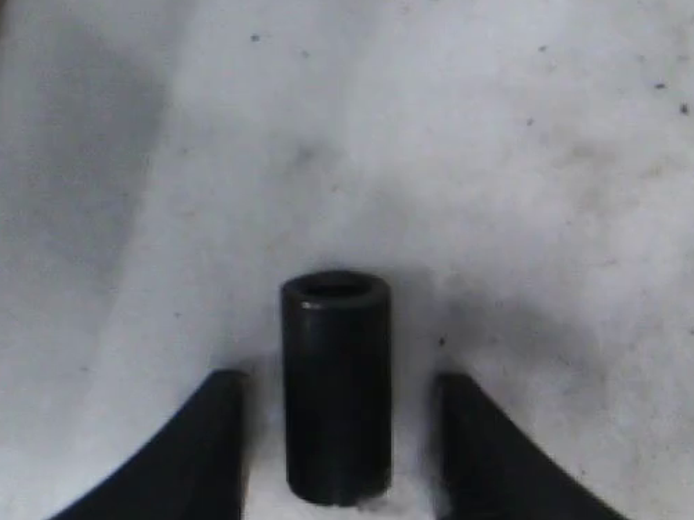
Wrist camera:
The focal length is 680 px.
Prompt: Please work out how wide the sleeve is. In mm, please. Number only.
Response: 18

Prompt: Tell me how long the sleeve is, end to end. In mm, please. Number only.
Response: 38

